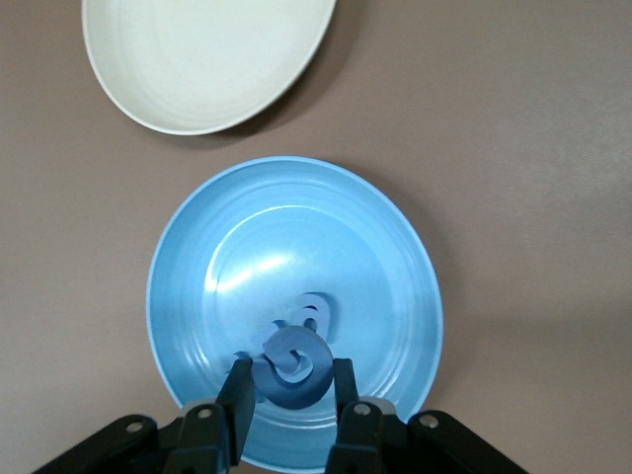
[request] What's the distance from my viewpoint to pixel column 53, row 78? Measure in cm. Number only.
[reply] 32.4
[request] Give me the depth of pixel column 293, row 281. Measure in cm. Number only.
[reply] 26.0
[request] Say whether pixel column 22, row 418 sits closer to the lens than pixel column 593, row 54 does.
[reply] No.
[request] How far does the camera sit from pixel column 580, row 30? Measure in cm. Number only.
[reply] 21.1
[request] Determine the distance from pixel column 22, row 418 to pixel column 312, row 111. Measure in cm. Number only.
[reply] 37.1
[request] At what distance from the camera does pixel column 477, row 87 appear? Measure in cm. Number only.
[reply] 22.7
